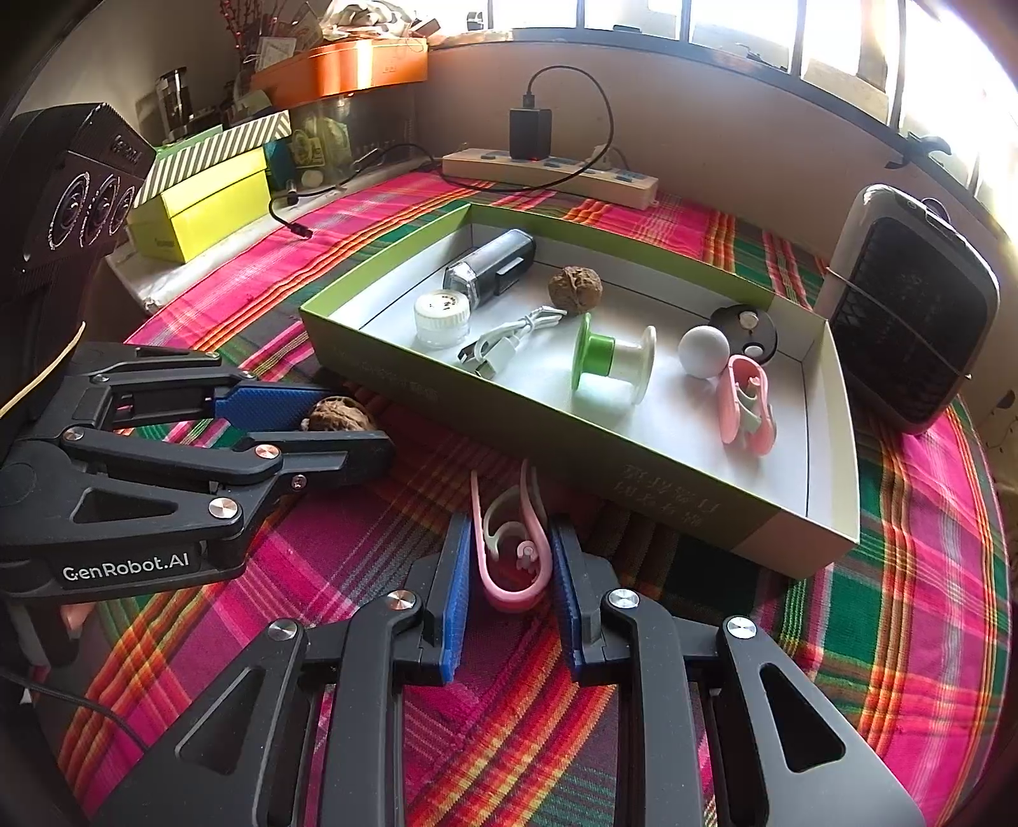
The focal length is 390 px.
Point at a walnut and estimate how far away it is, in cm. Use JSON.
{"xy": [574, 291], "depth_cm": 18.7}
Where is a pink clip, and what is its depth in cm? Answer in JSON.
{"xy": [744, 409], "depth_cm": 14.6}
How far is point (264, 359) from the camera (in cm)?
18.8
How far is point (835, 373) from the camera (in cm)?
13.9
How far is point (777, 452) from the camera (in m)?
0.148
